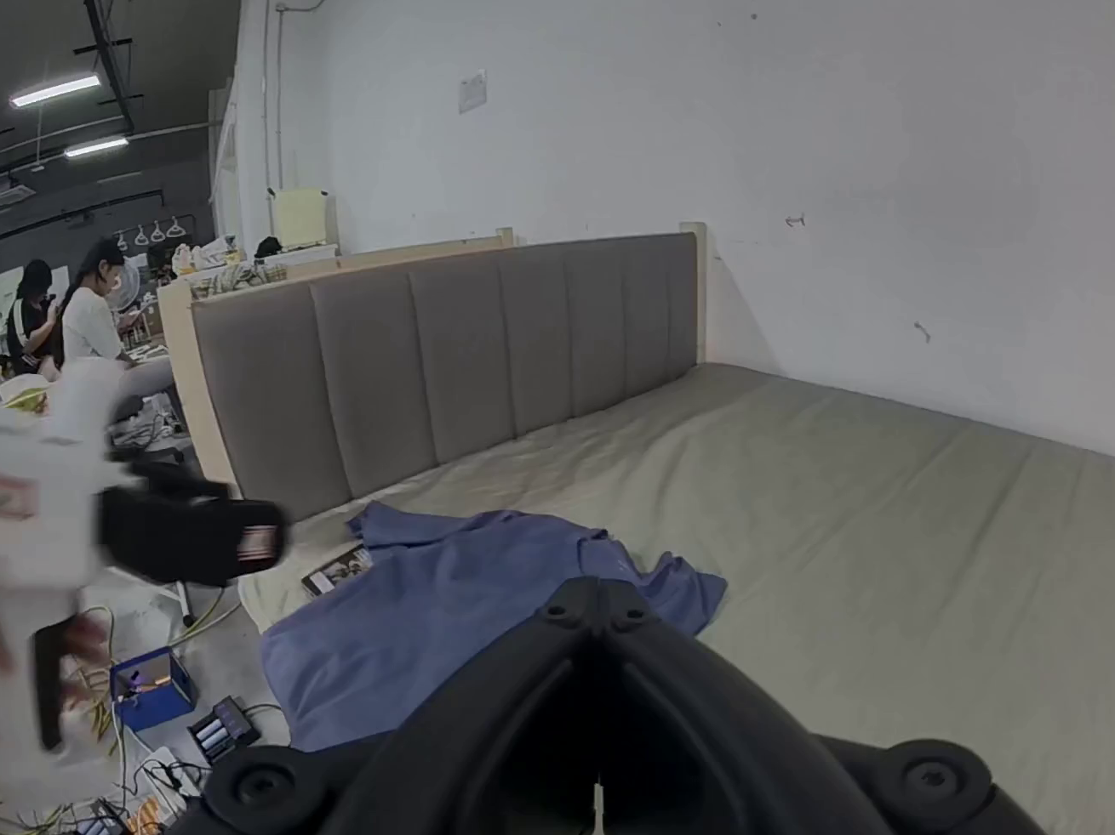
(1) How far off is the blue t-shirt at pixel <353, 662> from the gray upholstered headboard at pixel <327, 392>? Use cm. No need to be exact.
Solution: 39
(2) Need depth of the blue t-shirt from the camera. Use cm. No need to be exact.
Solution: 39
